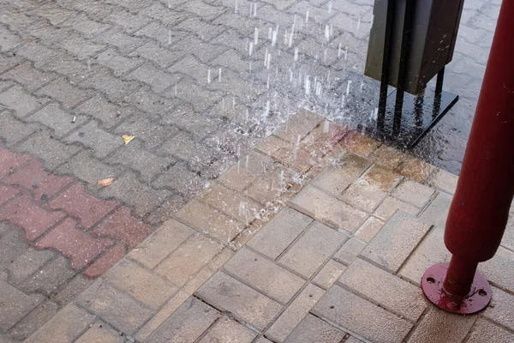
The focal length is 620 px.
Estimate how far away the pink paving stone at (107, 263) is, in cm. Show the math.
Edges: (87, 276), (124, 246)
Physical size: about 27.9 cm
Size in pixels = sqrt((124 - 87)^2 + (276 - 246)^2) = 48 px
Depth = focal length * physical size / size in pixels = 620 * 27.9 / 48 = 360.4 cm
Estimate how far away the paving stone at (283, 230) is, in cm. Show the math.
Edges: (259, 252), (299, 212)
Physical size: about 32.3 cm
Size in pixels = sqrt((299 - 259)^2 + (252 - 212)^2) = 57 px
Depth = focal length * physical size / size in pixels = 620 * 32.3 / 57 = 351.3 cm
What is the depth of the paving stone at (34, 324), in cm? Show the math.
Edges: (12, 339), (55, 302)
Physical size: about 30.2 cm
Size in pixels = sqrt((55 - 12)^2 + (339 - 302)^2) = 57 px
Depth = focal length * physical size / size in pixels = 620 * 30.2 / 57 = 328.5 cm
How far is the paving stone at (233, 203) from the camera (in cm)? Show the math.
Edges: (205, 190), (255, 217)
Physical size: about 36.2 cm
Size in pixels = sqrt((255 - 205)^2 + (217 - 190)^2) = 57 px
Depth = focal length * physical size / size in pixels = 620 * 36.2 / 57 = 393.8 cm
